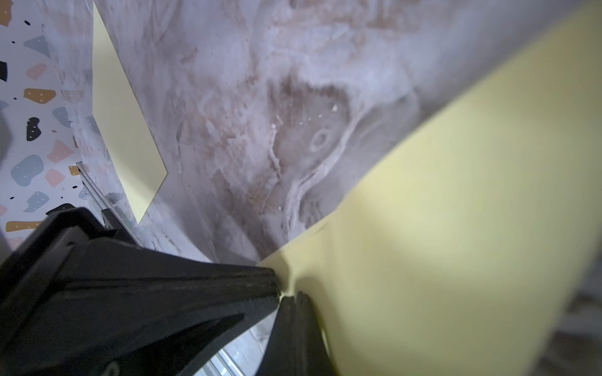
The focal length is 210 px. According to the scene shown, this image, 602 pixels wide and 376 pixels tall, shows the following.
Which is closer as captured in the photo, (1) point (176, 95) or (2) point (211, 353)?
(2) point (211, 353)

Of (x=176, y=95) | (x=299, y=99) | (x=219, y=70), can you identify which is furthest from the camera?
(x=176, y=95)

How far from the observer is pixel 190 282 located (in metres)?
0.083

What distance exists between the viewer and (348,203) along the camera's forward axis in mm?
69

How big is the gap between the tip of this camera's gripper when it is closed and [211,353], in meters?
0.044

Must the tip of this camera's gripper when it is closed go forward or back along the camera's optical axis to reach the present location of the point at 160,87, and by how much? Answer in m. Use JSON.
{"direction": "forward", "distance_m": 0.038}

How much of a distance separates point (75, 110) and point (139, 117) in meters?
0.284

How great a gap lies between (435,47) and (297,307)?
88mm

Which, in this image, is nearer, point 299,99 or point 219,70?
point 299,99

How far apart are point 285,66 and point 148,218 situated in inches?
8.78

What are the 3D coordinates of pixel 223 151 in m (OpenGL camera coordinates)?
(-0.038, 0.017, -0.108)

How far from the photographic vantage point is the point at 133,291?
0.244ft

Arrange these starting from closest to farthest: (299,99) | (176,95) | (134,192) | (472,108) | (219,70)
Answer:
(472,108) < (299,99) < (219,70) < (176,95) < (134,192)

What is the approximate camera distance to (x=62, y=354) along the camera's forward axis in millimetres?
58

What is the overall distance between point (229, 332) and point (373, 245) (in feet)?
0.244

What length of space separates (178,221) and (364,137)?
6.36 inches

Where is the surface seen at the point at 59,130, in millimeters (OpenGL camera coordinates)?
(-485, 108, -429)

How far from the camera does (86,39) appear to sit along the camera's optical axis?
205 mm

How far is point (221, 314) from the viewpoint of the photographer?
0.273 ft

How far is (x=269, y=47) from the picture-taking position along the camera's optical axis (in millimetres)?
74

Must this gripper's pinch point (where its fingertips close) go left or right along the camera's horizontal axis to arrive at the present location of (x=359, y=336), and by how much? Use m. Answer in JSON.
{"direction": "right", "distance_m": 0.022}

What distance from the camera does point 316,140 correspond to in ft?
0.236

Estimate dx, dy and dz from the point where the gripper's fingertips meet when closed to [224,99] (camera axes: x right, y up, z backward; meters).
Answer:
(-0.034, 0.088, -0.002)

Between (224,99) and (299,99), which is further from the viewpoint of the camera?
(224,99)

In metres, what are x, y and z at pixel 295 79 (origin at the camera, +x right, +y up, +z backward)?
(0.000, 0.034, -0.071)

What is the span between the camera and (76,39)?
22.7cm

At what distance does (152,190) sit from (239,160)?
0.454 ft
